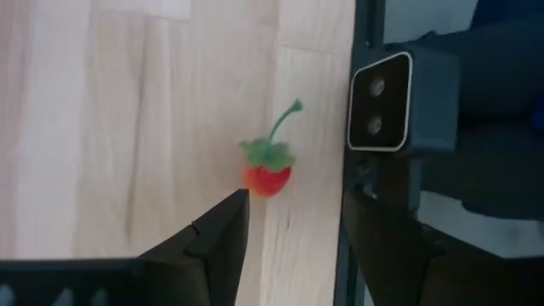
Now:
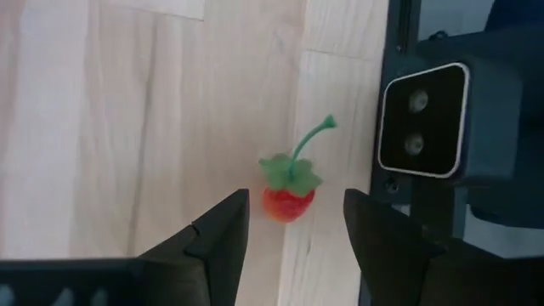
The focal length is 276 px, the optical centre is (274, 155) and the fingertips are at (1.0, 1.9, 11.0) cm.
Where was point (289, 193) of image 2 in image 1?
[267, 170]
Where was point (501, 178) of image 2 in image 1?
[446, 150]
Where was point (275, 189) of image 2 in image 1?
[254, 167]
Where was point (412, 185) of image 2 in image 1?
[378, 165]
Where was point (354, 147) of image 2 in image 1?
[327, 133]
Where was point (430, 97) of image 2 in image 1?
[385, 83]
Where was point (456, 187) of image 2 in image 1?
[410, 161]
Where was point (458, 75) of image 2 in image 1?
[404, 62]
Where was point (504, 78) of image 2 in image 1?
[443, 64]
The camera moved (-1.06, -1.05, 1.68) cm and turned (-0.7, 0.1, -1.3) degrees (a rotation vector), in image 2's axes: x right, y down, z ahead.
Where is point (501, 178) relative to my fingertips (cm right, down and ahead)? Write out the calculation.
Same point in image 1: (446, 150)
Lens distortion: small
With the camera's turn undone = (446, 150) rotated by (0.7, -0.1, 1.3) degrees = (445, 151)
Parallax in x = 445 − 501 = -56 px
Pixels from centre = 445 − 274 = 171 px
Depth = (focal length × move right − pixels from centre × move ahead) / parallax = (276 × (-1.06) − 171 × 1.68) / (-56) = (-292.56 − 287.28) / (-56) = -579.84 / (-56) = 10.4 cm
Right of the camera ≈ 8.7 cm
Down from the camera ≈ 0.9 cm
Offset = (right, down, depth) − fingertips = (8.7, 0.9, 10.4) − (1.0, 1.9, 11.0) = (7.7, -1.0, -0.6) cm
Is that point where the fingertips would close? no
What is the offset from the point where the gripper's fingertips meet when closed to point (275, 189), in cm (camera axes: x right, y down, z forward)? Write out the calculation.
Same point in image 1: (254, 167)
Lens distortion: small
With the camera's turn undone = (254, 167) rotated by (0.7, -0.1, 1.3) degrees = (253, 163)
Parallax in y = 163 − 189 = -26 px
Pixels from centre = 163 − 155 = 8 px
Depth = (focal length × move down − pixels from centre × move ahead) / parallax = (276 × (-1.05) − 8 × 1.68) / (-26) = (-289.8 − 13.44) / (-26) = -303.24 / (-26) = 11.7 cm
Right of the camera = (x − centre x) × depth / focal length = (275 − 274) × 11.7 / 276 = 0.0 cm
Down from the camera = (y − centre y) × depth / focal length = (189 − 155) × 11.7 / 276 = 1.4 cm
Offset = (right, down, depth) − fingertips = (0.0, 1.4, 11.7) − (1.0, 1.9, 11.0) = (-1.0, -0.5, 0.7) cm
Is that point where the fingertips would close? maybe
